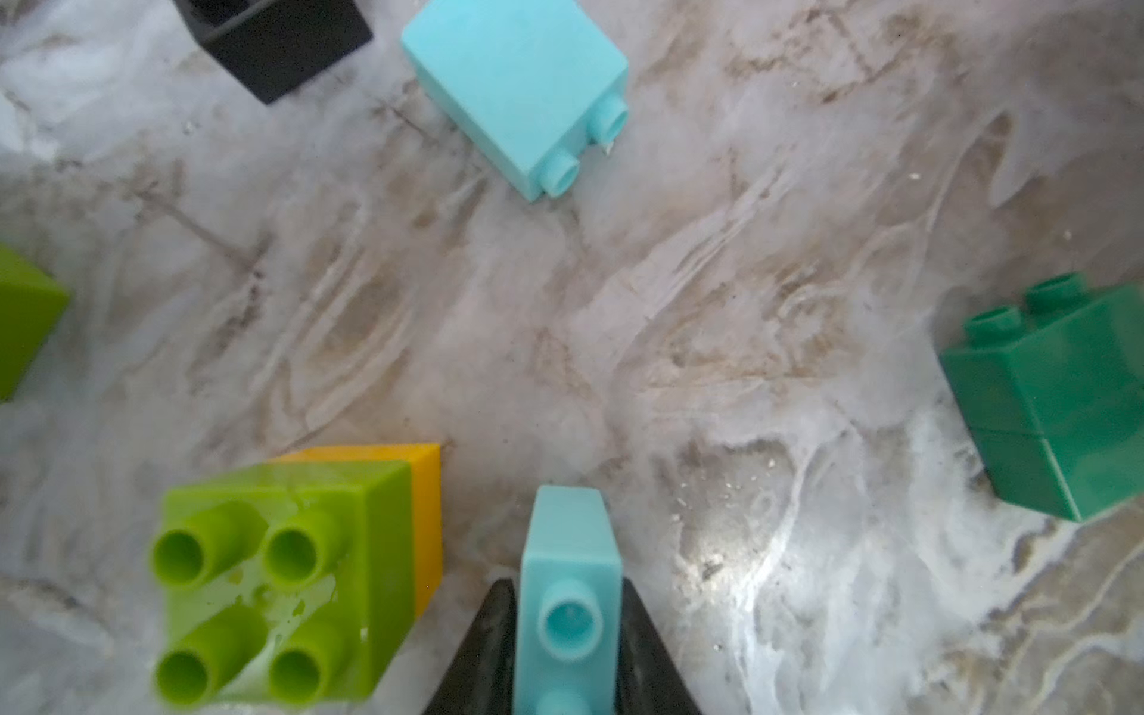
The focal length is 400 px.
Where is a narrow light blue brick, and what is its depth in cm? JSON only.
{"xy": [574, 567], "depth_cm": 6.2}
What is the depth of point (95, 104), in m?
0.099
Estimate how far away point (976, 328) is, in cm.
9.2
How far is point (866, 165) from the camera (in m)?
0.099
